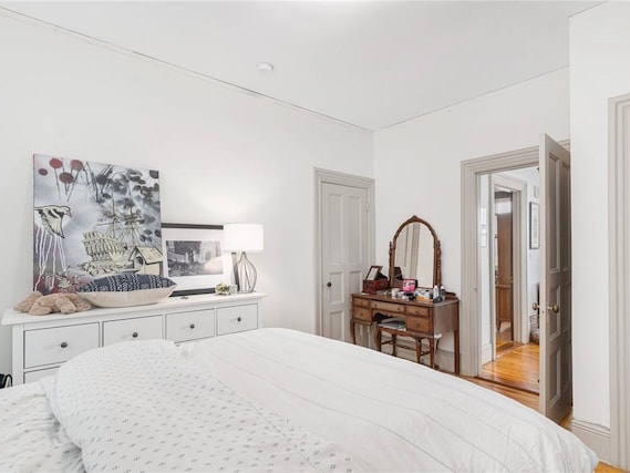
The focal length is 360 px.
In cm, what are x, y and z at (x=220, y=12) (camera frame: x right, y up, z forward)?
(-57, 137, 222)

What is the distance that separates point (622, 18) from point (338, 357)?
2.53m

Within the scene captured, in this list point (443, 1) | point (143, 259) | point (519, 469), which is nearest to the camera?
point (519, 469)

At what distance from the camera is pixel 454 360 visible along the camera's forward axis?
3.59 metres

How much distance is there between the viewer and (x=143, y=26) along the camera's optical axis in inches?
93.1

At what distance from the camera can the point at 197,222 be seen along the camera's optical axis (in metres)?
2.99

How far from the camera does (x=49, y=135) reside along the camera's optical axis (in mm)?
2373

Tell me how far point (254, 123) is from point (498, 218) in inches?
152

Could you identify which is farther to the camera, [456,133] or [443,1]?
[456,133]

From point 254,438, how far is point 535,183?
530cm

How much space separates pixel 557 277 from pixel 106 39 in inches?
138

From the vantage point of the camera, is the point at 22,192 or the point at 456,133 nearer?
the point at 22,192

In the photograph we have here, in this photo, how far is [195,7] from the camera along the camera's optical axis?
2174 mm

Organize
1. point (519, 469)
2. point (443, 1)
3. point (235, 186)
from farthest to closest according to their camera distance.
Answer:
point (235, 186), point (443, 1), point (519, 469)

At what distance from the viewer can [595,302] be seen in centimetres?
215

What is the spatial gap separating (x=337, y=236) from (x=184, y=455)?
3.37 meters

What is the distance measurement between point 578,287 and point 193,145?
2970mm

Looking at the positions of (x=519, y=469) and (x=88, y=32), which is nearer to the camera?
(x=519, y=469)

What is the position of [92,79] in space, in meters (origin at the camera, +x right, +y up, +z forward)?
(-1.53, 1.08, 2.54)

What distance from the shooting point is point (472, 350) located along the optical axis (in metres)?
3.54

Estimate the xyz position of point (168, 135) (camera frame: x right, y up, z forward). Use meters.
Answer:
(-1.14, 0.79, 2.86)

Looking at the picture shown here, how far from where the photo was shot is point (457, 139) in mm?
3592

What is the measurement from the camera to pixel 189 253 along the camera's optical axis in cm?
289
